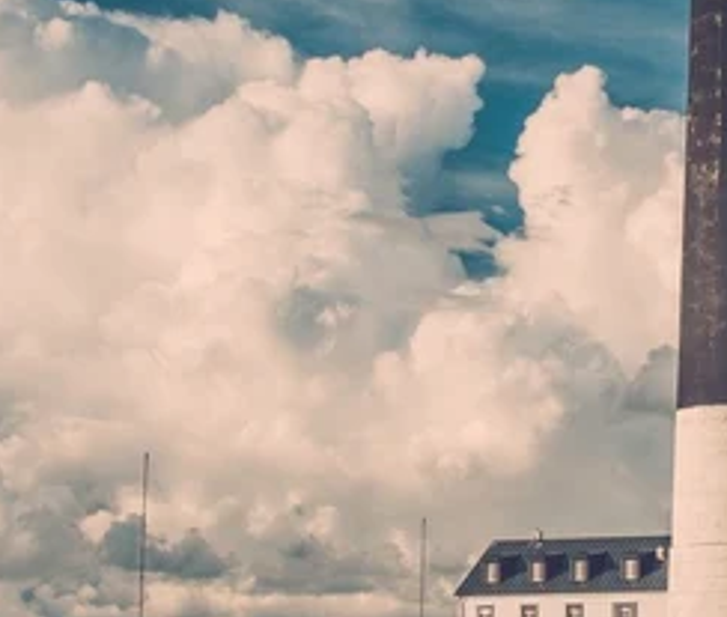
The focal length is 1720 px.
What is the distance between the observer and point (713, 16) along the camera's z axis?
170 feet

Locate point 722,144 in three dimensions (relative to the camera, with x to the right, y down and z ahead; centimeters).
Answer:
(1069, -488, 5070)

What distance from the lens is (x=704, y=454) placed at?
50.2 m

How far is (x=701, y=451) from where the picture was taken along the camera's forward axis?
50308 mm

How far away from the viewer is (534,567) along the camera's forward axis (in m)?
77.7

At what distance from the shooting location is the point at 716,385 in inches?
1979

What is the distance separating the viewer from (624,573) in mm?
75534

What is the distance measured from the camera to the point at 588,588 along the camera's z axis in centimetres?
7587

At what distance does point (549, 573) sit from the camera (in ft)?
255

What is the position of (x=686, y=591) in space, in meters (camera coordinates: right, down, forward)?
(9.76, 8.55, 51.15)

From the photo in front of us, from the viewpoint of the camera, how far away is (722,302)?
5017 cm

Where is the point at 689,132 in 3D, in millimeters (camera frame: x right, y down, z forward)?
(9885, -5322, 51642)
